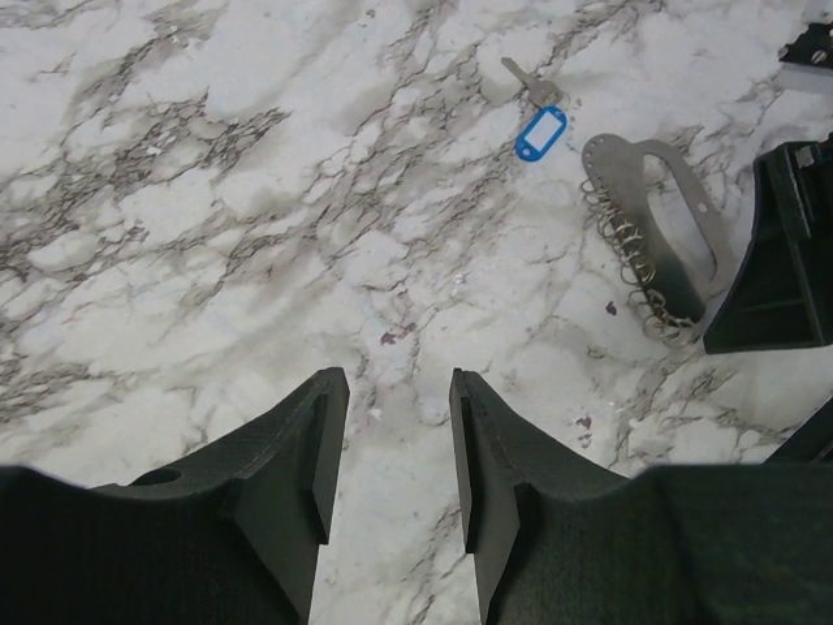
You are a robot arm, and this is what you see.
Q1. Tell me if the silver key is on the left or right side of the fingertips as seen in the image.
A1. right

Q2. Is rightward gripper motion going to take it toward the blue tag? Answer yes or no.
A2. yes

